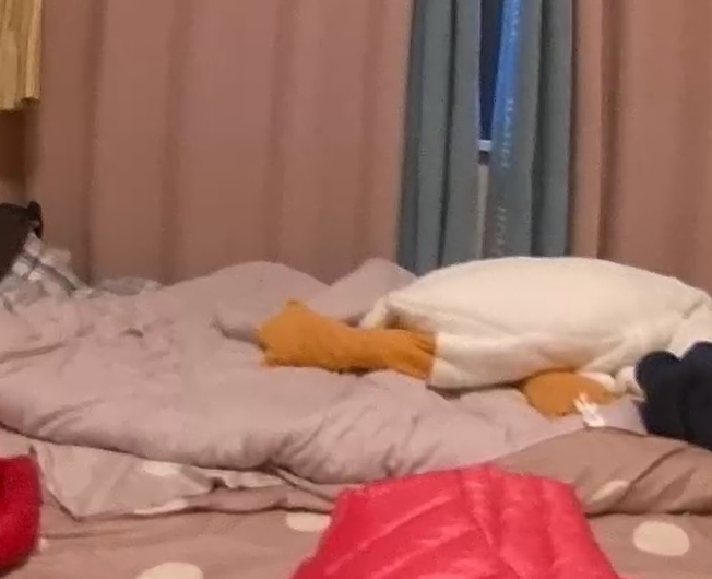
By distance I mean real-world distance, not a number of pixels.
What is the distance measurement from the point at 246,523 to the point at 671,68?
4.185ft

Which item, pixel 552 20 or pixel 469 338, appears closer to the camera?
pixel 469 338

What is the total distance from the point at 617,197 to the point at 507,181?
0.799 feet

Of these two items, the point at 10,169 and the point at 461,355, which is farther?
the point at 10,169

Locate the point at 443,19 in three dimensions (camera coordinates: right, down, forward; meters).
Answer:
(0.180, -0.607, 1.412)

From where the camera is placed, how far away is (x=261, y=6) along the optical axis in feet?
4.96

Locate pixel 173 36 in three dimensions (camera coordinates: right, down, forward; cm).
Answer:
(-45.4, -63.3, 154.9)

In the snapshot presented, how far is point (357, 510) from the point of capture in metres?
0.44

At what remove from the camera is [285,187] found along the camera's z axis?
1567 mm

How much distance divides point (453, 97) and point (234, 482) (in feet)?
3.33

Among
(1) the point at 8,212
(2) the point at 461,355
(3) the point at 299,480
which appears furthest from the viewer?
(1) the point at 8,212

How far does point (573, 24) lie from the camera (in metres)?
1.35

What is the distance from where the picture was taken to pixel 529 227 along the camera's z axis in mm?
1439

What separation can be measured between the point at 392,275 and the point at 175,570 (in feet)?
2.21

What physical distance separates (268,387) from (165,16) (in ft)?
3.62

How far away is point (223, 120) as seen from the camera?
1.57 metres

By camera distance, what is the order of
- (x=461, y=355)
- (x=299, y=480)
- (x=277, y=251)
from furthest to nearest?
(x=277, y=251), (x=461, y=355), (x=299, y=480)

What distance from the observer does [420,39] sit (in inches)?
56.74

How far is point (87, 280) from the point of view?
65.28 inches

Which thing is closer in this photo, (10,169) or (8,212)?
(8,212)

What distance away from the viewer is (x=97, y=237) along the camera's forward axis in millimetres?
1642

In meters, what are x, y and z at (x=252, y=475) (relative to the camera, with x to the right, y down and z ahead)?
(-0.119, 0.206, 0.736)

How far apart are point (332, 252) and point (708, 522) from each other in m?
1.10
